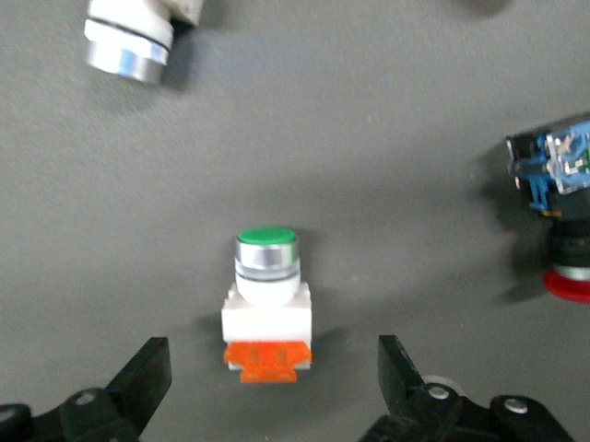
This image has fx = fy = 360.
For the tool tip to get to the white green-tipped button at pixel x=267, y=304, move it 0.2 centimeters left, 3.0 centimeters up and 1.3 centimeters back.
